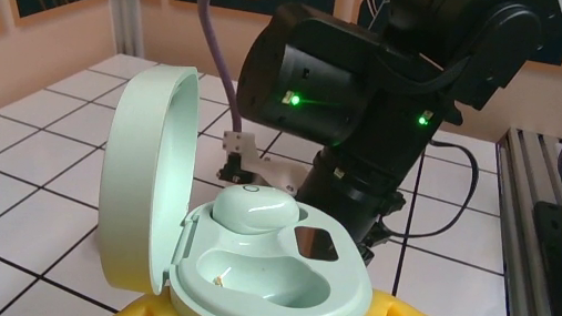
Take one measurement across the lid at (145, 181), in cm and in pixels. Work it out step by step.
Actual size ≈ 4.0 cm
Opposite edges: (132, 289), (161, 66)
Apparent size = √((161 - 132)² + (289 - 66)²) = 225 px
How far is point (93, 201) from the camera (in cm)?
49.0
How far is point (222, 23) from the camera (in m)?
0.816
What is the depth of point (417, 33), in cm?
24.7
